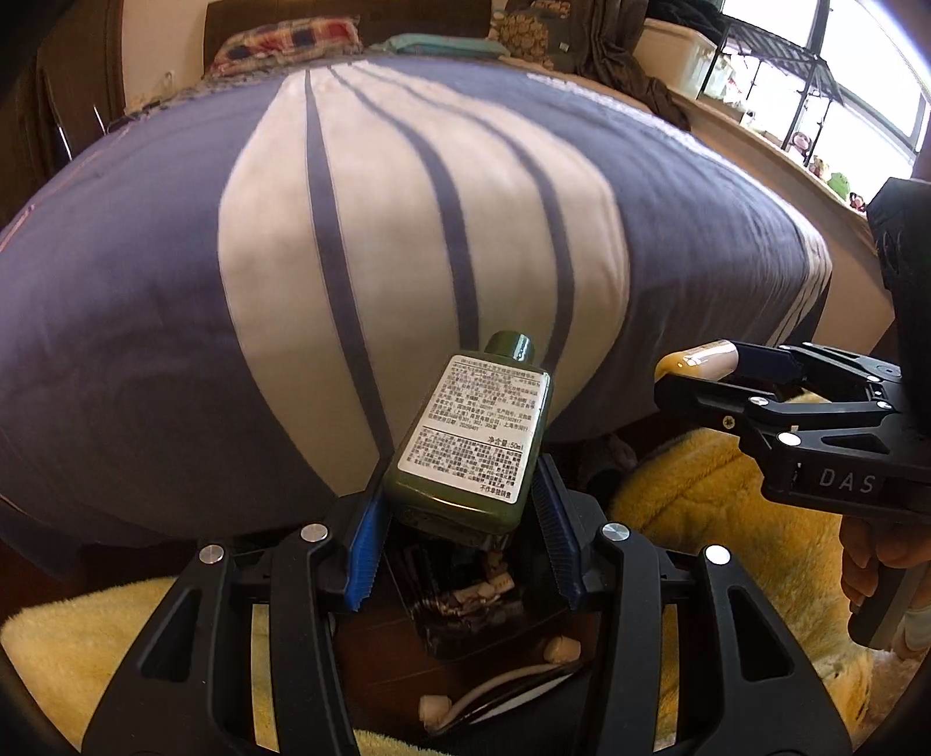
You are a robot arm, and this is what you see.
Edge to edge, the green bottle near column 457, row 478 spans 3.8 centimetres.
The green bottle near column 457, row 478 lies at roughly 9.5 centimetres from the camera.
